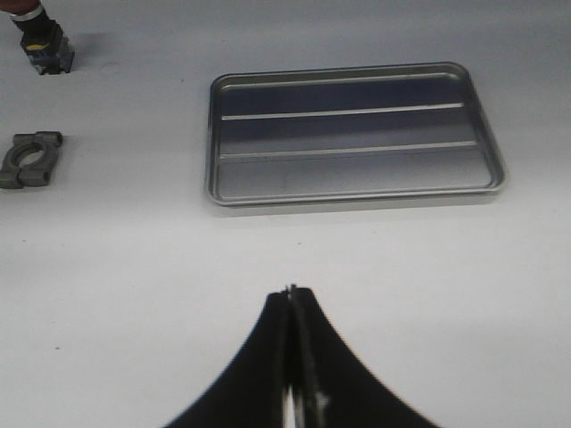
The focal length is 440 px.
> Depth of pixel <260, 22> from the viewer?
Somewhere near 467 millimeters.
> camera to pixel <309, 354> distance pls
It's about 82 millimeters away.
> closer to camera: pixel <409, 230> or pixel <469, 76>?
Pixel <409, 230> is closest.
